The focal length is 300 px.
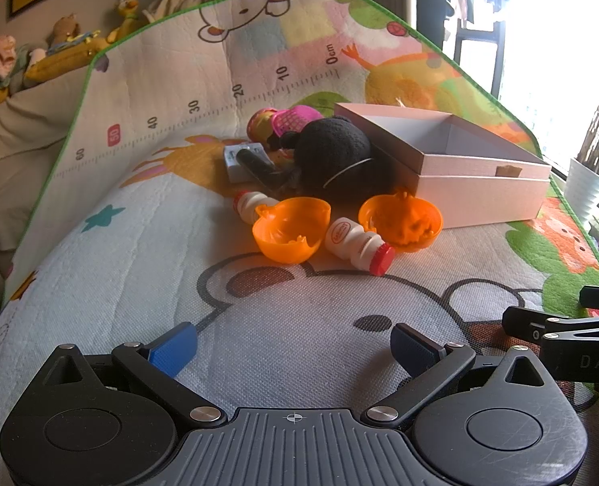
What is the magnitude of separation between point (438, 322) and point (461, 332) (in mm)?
16

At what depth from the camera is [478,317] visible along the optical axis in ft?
0.53

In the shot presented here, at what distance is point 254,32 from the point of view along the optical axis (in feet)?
1.70

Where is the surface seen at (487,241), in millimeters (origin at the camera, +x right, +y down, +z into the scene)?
(167, -3, 230)

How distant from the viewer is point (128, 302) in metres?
0.16

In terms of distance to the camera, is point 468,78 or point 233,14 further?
point 233,14

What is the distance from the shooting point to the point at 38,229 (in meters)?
0.46

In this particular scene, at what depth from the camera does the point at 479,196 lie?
22.7 cm

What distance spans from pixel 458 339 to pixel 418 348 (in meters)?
0.07

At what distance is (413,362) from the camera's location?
4.28 inches

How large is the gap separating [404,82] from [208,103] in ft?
1.30

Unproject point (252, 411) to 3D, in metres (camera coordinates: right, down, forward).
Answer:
(-0.011, 0.039, 0.061)

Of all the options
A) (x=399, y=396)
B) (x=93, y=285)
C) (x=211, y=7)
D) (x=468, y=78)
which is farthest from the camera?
(x=211, y=7)

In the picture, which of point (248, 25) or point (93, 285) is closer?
point (93, 285)

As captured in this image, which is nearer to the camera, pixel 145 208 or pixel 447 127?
pixel 145 208

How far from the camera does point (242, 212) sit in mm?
227

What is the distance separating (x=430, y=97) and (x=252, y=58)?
1.190 ft

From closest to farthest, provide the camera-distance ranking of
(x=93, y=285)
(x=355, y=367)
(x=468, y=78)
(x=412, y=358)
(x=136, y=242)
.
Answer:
1. (x=412, y=358)
2. (x=355, y=367)
3. (x=93, y=285)
4. (x=136, y=242)
5. (x=468, y=78)

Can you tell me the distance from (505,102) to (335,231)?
9.838 feet

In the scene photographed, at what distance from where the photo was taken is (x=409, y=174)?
0.21 metres

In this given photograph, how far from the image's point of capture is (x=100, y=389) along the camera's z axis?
58mm

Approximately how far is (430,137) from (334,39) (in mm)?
289

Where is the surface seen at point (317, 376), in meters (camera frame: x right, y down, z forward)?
(0.009, 0.064, 0.134)
